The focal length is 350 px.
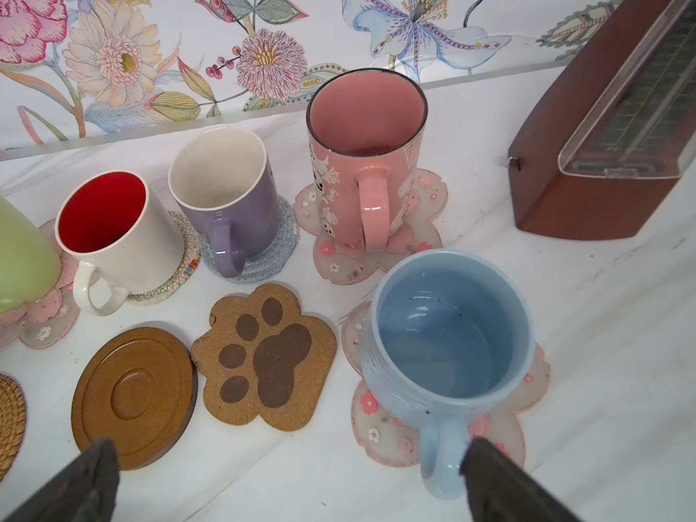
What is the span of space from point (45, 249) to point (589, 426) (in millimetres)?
490

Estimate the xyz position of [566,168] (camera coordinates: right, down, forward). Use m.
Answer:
(0.162, -0.066, 0.301)

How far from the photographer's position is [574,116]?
294 millimetres

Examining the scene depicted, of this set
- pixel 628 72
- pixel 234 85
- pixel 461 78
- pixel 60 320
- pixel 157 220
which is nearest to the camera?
pixel 628 72

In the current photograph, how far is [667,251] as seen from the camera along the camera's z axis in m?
0.344

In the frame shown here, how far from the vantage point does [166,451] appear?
0.258m

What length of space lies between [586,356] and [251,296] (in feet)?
0.890

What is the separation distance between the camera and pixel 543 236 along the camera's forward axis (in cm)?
35.1

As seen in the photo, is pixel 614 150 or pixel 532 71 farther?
pixel 532 71

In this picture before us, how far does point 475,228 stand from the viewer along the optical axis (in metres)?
0.357

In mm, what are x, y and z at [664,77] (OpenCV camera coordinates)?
(190, -106, 253)

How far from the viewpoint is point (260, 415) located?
271 mm

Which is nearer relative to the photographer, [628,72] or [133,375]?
[628,72]

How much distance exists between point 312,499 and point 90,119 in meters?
0.525

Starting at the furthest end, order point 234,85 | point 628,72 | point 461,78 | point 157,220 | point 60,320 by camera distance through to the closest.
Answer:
point 461,78
point 234,85
point 60,320
point 157,220
point 628,72

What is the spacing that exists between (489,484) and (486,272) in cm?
16.3

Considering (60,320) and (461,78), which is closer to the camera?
(60,320)

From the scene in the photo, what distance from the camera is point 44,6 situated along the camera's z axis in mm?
332

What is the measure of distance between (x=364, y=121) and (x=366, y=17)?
0.200 meters

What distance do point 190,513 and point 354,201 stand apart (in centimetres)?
25.2

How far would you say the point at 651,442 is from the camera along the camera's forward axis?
0.278 metres

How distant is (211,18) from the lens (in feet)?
1.254

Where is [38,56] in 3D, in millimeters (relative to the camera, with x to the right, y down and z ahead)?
(-381, -237, 369)
